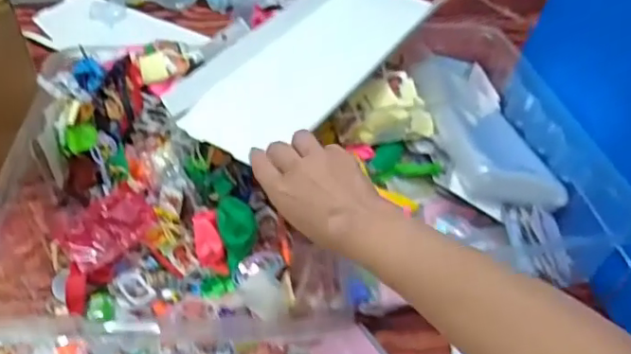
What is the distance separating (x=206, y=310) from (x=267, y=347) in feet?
0.267

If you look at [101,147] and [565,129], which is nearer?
[101,147]

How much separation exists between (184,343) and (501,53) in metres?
0.657

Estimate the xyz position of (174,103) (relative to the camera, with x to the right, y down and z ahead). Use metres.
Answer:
(-0.172, -0.087, 0.688)

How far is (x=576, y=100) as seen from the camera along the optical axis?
76.5 centimetres

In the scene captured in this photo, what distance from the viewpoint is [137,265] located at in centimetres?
67.3

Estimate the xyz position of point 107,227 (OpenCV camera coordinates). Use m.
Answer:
(-0.249, 0.061, 0.655)

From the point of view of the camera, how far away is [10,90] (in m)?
0.669

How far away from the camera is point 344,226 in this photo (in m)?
0.437

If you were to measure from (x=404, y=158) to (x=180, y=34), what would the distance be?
59.5 cm

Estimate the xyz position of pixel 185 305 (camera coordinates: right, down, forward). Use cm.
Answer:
(-15.2, 14.9, 63.7)

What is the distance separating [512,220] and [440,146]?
0.131 metres

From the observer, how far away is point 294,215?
45.6 centimetres

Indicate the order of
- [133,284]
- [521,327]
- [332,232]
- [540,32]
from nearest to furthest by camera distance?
[521,327] → [332,232] → [133,284] → [540,32]

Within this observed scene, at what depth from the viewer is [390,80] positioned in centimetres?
79.3

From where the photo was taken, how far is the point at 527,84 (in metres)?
0.873

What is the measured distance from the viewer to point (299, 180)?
1.503 ft

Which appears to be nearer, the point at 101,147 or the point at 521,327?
the point at 521,327

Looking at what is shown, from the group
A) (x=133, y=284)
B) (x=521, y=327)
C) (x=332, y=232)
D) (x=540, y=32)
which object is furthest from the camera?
(x=540, y=32)

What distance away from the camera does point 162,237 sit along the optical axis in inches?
26.67

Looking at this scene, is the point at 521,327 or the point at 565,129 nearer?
the point at 521,327

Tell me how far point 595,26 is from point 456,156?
0.222 m

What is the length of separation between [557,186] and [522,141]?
0.102m
